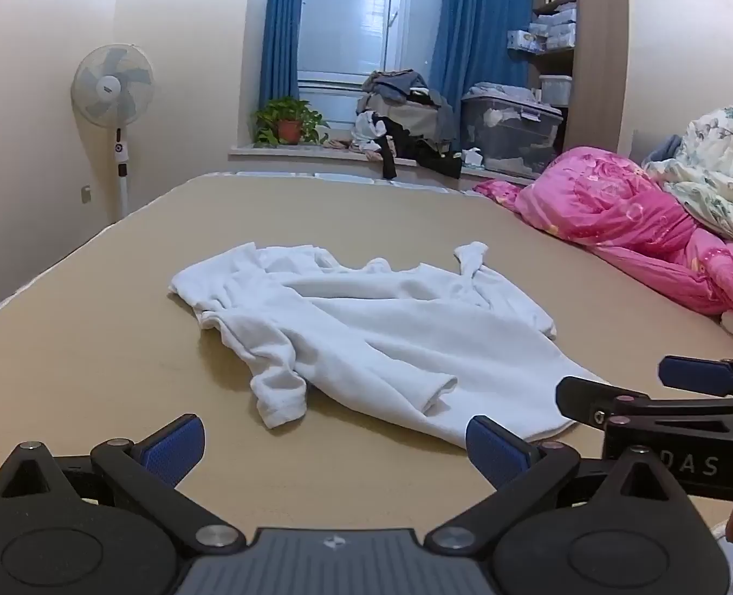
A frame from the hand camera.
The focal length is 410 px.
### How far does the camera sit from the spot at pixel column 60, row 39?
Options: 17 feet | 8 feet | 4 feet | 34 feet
4 feet

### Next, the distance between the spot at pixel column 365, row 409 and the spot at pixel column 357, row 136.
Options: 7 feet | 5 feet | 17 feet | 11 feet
7 feet

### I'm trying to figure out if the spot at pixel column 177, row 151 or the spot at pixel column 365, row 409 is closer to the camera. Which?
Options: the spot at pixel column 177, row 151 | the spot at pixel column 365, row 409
the spot at pixel column 365, row 409

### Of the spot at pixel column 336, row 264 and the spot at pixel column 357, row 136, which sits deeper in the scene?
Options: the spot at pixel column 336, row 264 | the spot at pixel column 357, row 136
the spot at pixel column 357, row 136

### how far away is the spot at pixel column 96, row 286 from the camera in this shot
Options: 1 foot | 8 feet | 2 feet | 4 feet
2 feet

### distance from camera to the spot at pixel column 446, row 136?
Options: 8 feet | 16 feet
8 feet

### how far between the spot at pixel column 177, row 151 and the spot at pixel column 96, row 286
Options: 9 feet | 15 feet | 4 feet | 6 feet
6 feet

